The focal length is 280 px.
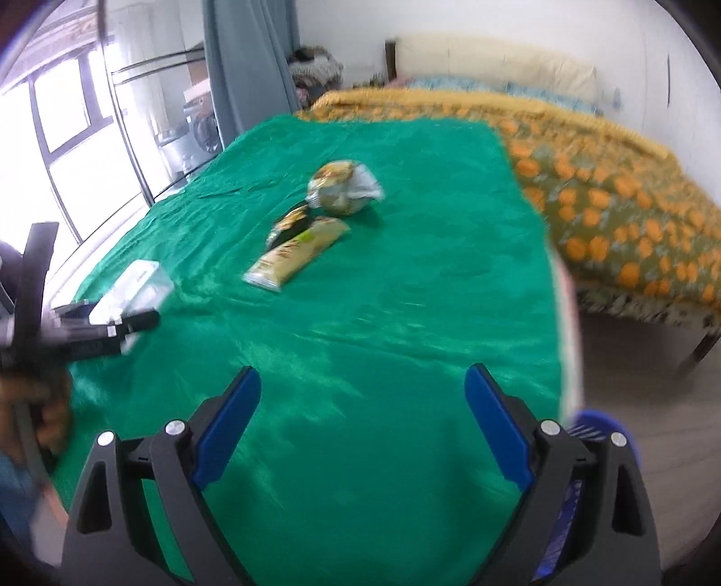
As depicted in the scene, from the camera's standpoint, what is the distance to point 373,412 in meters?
0.136

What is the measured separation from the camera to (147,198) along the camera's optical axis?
1208mm

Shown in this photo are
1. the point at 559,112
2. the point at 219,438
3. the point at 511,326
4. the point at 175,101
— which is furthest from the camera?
the point at 175,101

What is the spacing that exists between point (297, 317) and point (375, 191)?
0.143 meters

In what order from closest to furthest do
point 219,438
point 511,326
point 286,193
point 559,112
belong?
1. point 219,438
2. point 511,326
3. point 286,193
4. point 559,112

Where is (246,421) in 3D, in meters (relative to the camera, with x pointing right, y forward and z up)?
(-0.046, 0.097, -0.049)

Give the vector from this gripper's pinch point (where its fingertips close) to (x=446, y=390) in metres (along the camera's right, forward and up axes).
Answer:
(0.045, 0.008, -0.013)

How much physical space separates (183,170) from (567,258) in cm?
323.1

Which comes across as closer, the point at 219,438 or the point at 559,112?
the point at 219,438

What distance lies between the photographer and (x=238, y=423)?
0.294 feet

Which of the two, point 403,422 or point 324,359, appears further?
point 324,359

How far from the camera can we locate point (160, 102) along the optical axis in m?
1.801

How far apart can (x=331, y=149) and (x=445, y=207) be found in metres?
0.311

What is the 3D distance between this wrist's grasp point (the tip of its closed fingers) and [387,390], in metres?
0.023

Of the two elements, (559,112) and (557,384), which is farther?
(559,112)

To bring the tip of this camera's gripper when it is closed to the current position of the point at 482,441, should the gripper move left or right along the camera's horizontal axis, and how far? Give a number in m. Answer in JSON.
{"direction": "right", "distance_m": 0.059}

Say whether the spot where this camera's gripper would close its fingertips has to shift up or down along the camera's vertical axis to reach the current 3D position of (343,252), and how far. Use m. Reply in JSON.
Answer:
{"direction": "up", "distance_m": 0.077}

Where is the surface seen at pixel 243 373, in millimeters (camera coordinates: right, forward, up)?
(-48, 104, -30)

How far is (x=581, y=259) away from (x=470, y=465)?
439 mm

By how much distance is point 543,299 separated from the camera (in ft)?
0.539

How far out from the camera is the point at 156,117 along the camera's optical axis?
6.092 feet

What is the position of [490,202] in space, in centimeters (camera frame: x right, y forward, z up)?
(14.8, 27.7, 10.9)

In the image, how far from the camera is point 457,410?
0.421 ft

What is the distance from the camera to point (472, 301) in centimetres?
17.9

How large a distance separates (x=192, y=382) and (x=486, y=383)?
174 mm

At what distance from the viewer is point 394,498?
10.3 centimetres

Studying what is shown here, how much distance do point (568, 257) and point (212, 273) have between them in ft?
1.702
